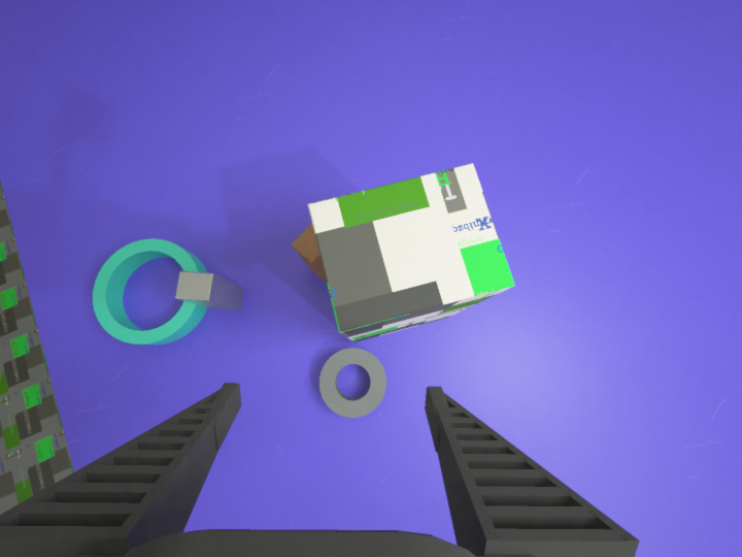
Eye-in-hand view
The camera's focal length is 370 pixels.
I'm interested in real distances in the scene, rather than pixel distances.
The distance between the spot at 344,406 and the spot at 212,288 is 152 mm.
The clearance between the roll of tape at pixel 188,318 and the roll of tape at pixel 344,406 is 131 mm.
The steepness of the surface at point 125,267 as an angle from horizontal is 89°.
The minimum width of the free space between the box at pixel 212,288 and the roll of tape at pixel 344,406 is 100 mm.
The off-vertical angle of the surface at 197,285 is 90°.
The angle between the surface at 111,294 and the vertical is 0°.
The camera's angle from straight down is 11°.
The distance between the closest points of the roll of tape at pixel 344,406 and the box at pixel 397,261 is 6 mm.
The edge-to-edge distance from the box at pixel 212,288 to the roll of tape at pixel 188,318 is 6 mm.
